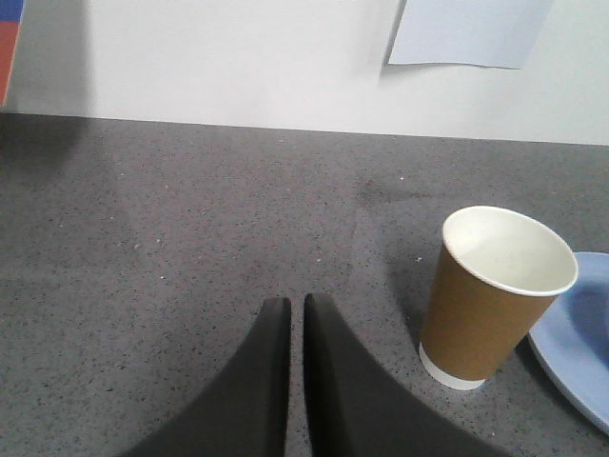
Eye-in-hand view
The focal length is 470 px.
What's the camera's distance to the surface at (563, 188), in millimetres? About 632 mm
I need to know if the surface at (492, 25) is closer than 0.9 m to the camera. Yes
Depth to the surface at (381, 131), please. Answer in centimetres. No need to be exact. About 71 cm
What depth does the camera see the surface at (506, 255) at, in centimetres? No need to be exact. About 37 cm
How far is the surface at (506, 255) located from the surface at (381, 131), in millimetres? About 376 mm
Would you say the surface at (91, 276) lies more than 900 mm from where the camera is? No
